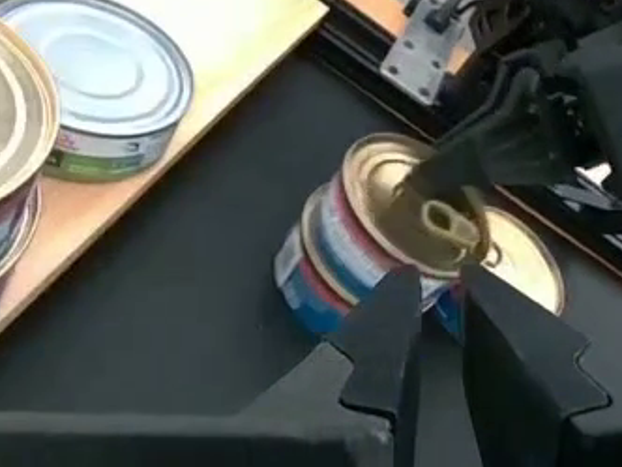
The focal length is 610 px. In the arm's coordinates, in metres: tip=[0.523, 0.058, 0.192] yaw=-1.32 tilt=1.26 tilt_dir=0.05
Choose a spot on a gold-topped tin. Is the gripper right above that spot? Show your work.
Gold-topped tin: at (403, 209)
Spot straight below the gripper: below the image
Offset right in the image ≈ 0.053 m
Offset up in the image ≈ 0.136 m
Image right, in the arm's axes = (cos(yaw), sin(yaw)) = (cos(-1.32), sin(-1.32)) = (0.248, -0.969)
Image up, in the arm's axes = (-sin(yaw), cos(yaw)) = (0.969, 0.248)
Move = offset right × image right + offset up × image up = 0.053 × (0.248, -0.969) + 0.136 × (0.969, 0.248) = (0.145, -0.018) m
New position = tip + move = (0.523, 0.058) + (0.145, -0.018) = (0.668, 0.040) m
Length of the move = √(0.145² + (-0.018)²) = 0.146 m
Lined up (within 0.02 m)? 0.146 ≥ 0.02, so no
